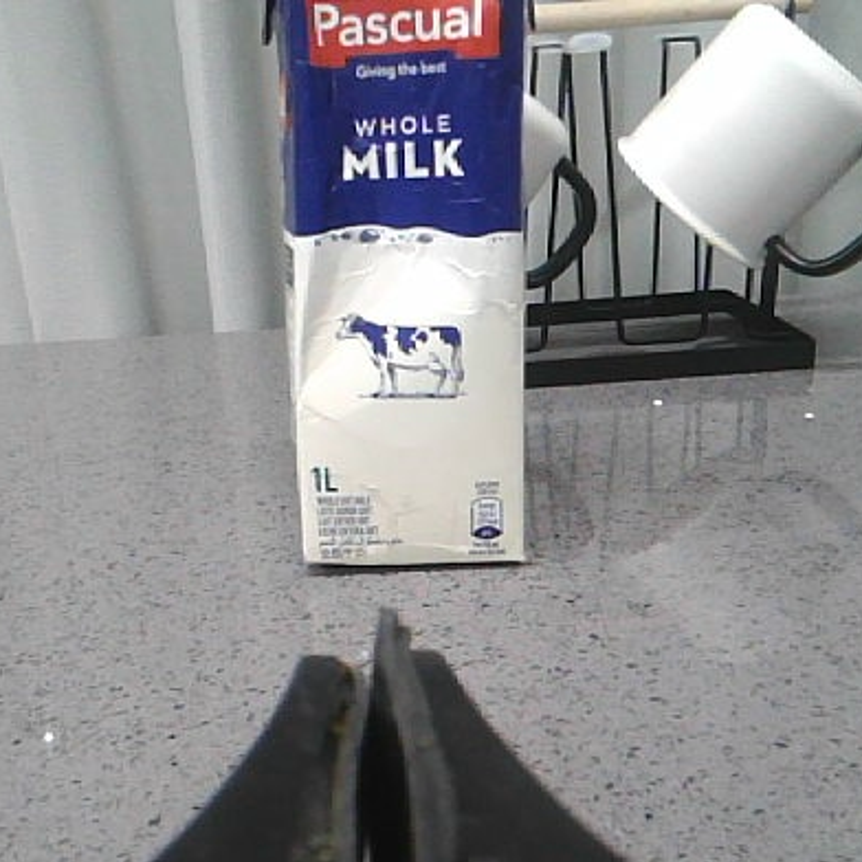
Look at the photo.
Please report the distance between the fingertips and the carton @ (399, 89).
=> I'd put it at 0.241 m.
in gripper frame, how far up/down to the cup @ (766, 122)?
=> Go 0.053 m up.
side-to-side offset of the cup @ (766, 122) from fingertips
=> 0.183 m right, roughly.
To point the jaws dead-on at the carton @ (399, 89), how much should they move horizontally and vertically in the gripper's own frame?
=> Move 0.014 m right and 0.069 m up.
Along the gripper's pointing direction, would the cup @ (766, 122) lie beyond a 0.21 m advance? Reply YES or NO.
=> YES
